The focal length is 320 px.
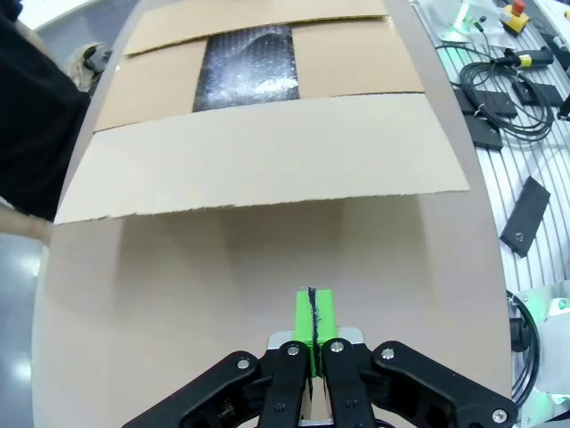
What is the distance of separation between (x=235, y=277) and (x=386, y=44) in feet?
1.013

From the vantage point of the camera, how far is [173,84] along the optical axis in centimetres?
32.2

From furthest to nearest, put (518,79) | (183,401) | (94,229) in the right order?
(518,79) → (94,229) → (183,401)

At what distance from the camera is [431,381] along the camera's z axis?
8.2cm

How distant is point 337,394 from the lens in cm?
8.3

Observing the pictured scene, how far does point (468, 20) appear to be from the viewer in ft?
1.969

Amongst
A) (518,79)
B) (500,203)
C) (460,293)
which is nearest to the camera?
(460,293)

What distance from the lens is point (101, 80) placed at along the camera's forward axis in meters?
0.508

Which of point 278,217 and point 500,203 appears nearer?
point 278,217

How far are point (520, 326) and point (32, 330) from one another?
1.949 metres

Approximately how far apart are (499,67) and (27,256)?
2.215 metres

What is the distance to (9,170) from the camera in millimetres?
480

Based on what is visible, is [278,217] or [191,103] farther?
[278,217]

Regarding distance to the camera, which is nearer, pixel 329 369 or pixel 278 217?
pixel 329 369

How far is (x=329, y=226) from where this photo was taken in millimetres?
354

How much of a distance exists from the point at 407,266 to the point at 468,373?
0.458 ft

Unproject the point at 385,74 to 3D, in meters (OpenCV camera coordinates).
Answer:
(0.103, -0.144, 0.294)

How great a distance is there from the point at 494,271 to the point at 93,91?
1610 mm

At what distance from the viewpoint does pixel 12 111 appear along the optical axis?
1.428 ft

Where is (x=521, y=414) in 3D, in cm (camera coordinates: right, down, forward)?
(36.7, 30.3, 32.7)

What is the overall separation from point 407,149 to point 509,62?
625mm

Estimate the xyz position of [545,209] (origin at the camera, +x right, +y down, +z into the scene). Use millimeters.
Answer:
(497, -13, 467)

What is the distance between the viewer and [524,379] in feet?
1.117
